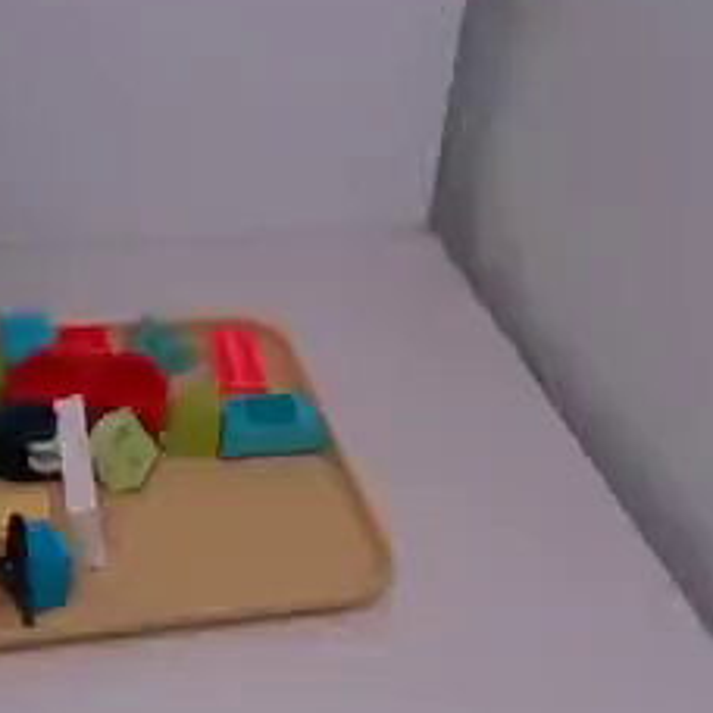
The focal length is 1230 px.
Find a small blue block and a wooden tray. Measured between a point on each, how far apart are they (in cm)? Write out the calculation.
Small blue block: at (264, 426), depth ≈ 69.9 cm
Wooden tray: at (229, 539), depth ≈ 65.0 cm
Gap across the image ≈ 6.6 cm
Depth gap = 69.9 - 65.0 = 4.9 cm
Distance = sqrt(gap across the image^2 + depth gap^2) = sqrt(6.6^2 + 4.9^2) = 8.2 cm
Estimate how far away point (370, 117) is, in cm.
88.0
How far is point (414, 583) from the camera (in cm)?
64.1
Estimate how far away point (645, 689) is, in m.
0.597
